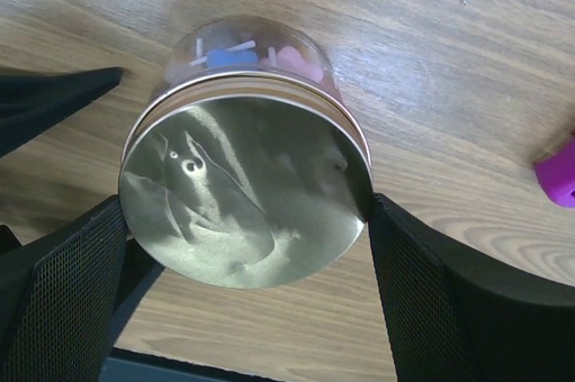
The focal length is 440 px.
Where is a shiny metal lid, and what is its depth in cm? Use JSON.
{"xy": [245, 183], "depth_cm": 13.4}
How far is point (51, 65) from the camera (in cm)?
18.5
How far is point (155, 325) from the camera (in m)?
0.293
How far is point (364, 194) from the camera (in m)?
0.138
